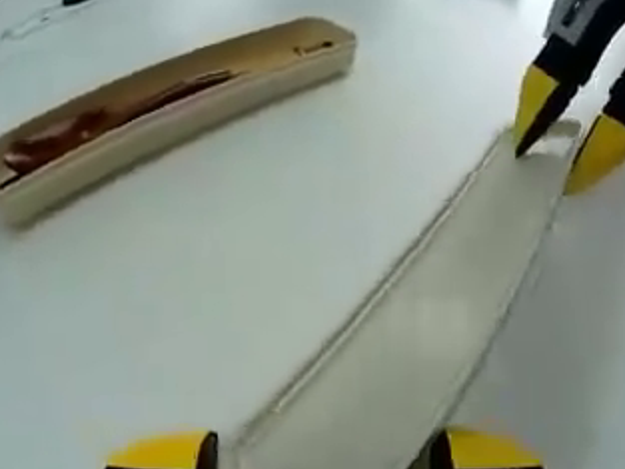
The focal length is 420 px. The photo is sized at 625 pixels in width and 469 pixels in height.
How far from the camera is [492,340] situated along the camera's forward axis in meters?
0.145

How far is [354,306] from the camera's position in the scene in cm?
15.7

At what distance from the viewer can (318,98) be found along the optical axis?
0.810 feet

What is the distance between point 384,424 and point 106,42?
0.342 meters

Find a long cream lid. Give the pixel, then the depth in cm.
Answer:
(414, 326), 14.3 cm

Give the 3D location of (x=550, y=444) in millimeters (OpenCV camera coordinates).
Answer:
(85, 76, 122)

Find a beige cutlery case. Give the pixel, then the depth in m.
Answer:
(168,96), 0.211 m

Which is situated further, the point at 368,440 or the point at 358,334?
the point at 358,334

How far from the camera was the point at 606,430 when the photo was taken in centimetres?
12.3

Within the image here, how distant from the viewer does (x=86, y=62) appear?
274mm

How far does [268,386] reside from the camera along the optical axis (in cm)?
13.5

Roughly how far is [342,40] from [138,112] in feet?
0.475

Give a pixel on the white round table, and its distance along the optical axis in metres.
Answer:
(16, 336), 0.135 metres

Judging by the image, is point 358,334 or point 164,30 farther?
point 164,30

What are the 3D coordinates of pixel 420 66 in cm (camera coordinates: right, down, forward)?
(7.9, -12.5, 29.0)

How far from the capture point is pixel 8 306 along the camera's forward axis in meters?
0.143

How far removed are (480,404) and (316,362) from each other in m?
0.060

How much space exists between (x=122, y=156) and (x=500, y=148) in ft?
0.672

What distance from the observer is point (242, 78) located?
0.215 meters

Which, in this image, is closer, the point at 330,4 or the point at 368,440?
the point at 368,440
